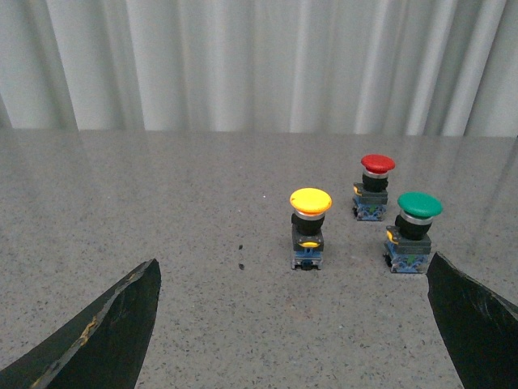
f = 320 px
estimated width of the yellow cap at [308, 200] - 38 mm
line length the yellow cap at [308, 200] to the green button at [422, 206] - 103 mm
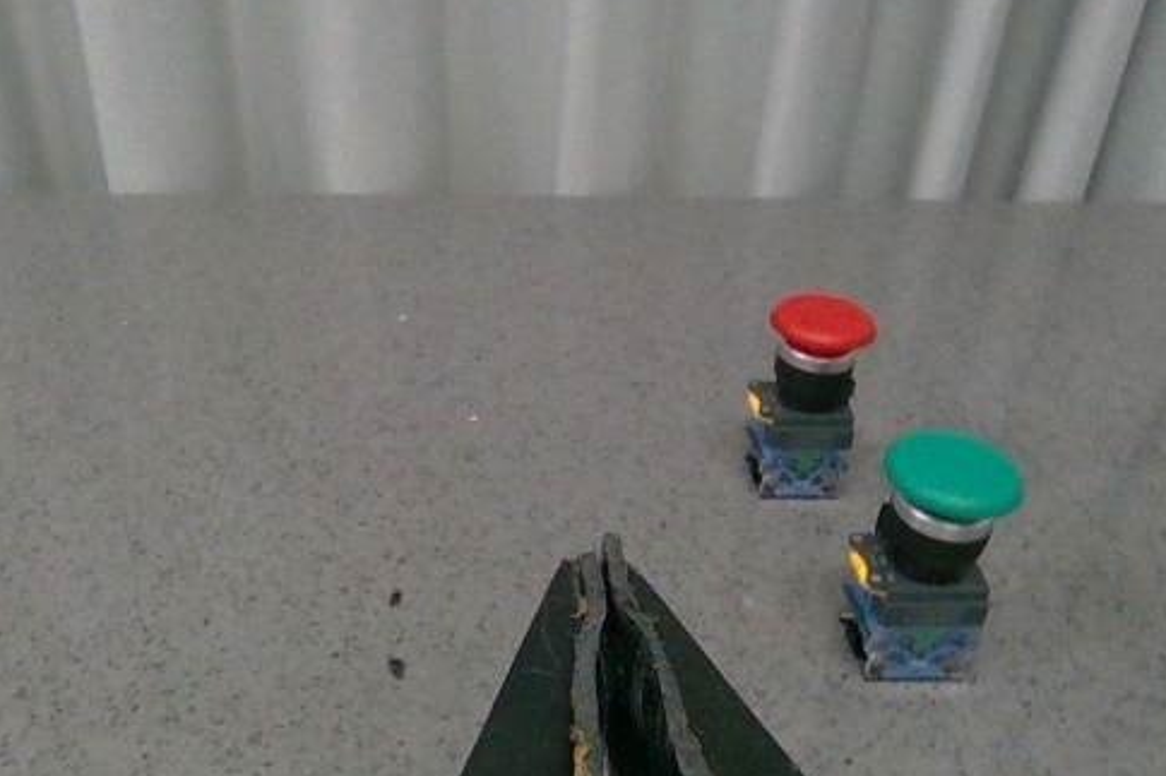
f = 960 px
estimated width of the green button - 37 mm
